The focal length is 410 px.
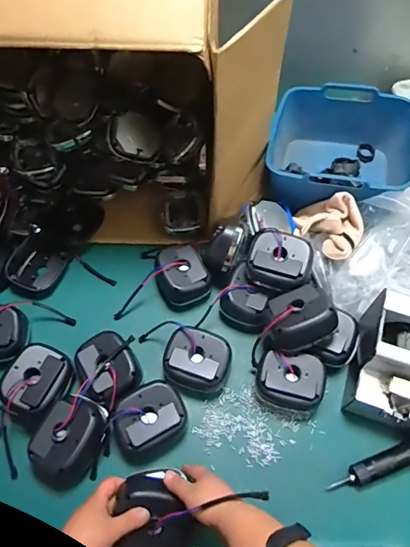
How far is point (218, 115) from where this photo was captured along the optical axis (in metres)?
0.613

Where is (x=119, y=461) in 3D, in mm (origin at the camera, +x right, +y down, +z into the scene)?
(-144, 317, 688)

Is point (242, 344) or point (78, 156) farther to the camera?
point (78, 156)

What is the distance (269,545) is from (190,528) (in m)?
0.207

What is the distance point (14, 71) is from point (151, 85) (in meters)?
0.272

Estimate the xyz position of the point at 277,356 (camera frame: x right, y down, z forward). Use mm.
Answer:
(123, 142, 695)

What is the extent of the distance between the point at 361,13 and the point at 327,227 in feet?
1.676

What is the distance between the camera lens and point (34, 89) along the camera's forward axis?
2.577ft

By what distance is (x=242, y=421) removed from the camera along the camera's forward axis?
70.3 centimetres

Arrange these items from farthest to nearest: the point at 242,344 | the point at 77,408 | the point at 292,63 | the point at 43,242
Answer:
the point at 292,63 > the point at 43,242 > the point at 242,344 > the point at 77,408

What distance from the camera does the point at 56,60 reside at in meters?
0.815

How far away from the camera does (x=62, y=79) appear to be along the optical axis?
827 millimetres

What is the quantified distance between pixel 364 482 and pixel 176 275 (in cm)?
46.4

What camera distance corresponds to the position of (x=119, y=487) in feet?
1.970

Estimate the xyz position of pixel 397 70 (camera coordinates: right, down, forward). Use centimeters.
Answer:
(46.4, -48.9, 98.5)

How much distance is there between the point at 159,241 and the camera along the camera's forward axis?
90.0cm

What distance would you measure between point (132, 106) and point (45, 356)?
1.640ft

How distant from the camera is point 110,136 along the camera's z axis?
0.773 metres

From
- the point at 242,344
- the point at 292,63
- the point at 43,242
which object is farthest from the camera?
the point at 292,63

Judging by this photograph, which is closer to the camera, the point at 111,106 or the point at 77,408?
the point at 77,408

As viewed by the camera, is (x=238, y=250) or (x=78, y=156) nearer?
(x=238, y=250)

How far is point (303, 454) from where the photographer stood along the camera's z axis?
675 millimetres

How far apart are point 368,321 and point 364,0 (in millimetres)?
683
